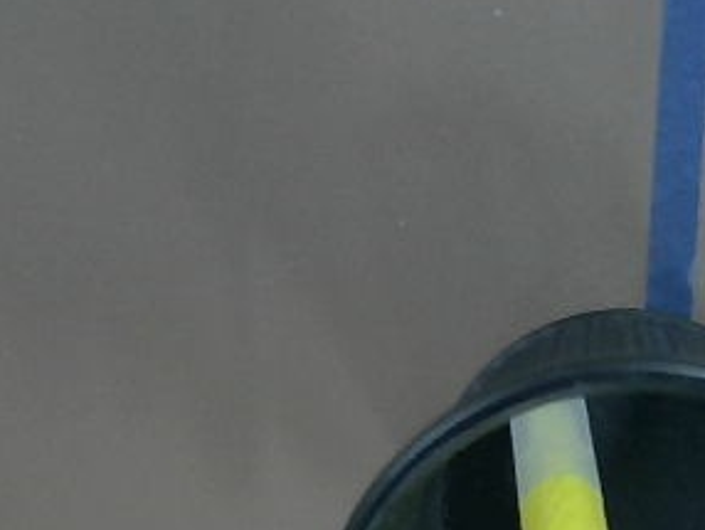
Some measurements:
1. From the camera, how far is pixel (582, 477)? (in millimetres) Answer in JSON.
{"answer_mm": 196}
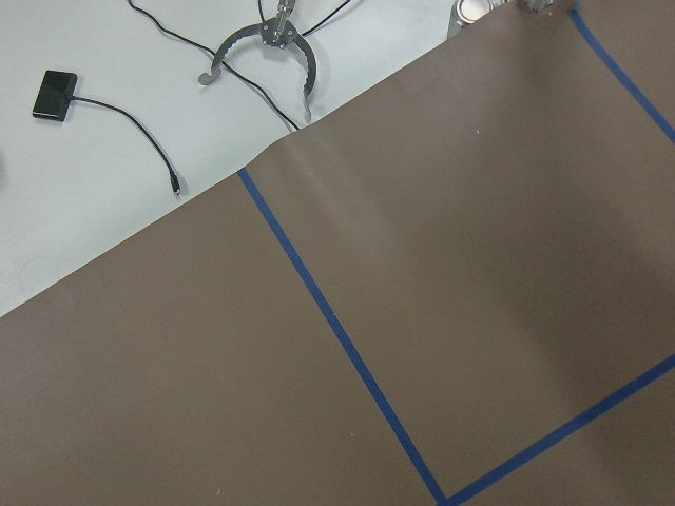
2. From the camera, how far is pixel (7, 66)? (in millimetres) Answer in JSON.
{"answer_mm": 730}
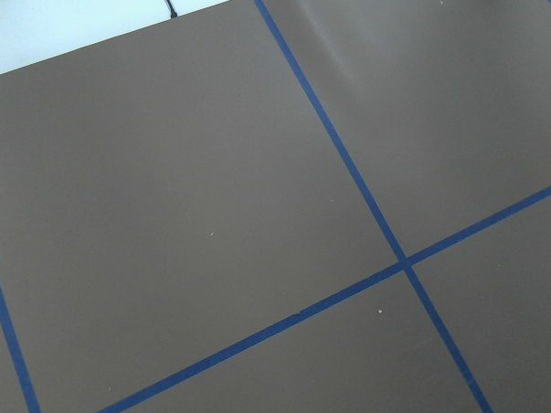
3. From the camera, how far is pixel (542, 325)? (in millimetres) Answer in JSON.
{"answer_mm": 472}
